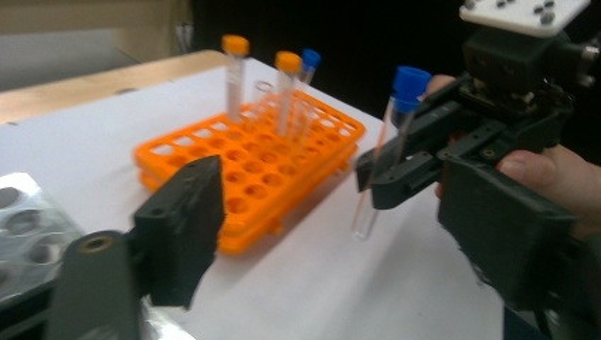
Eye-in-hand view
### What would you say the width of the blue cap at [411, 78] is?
1.5 cm.

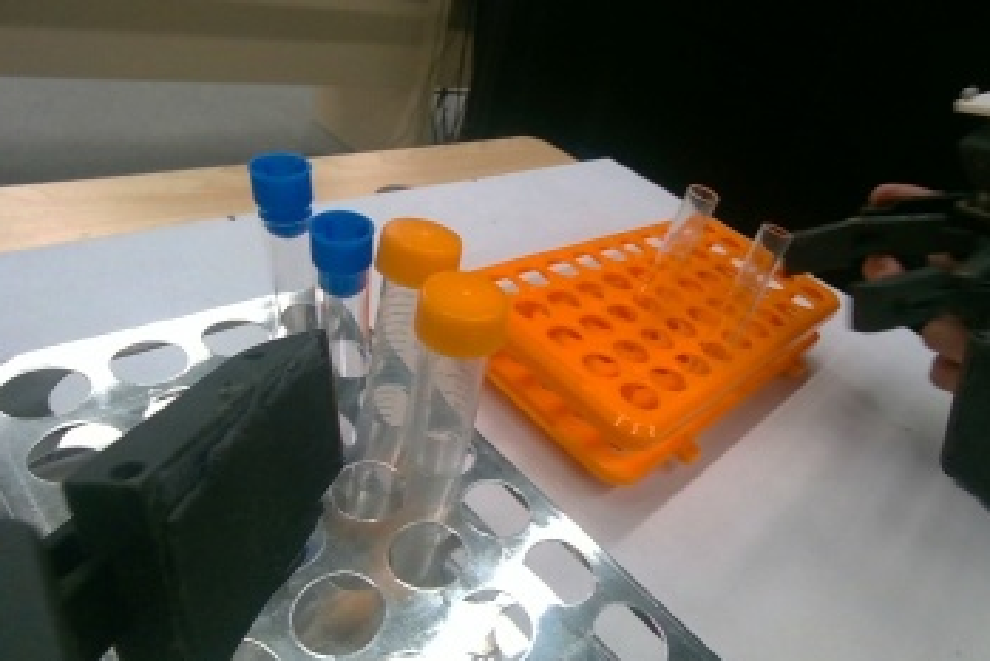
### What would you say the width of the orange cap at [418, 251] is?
2.0 cm.

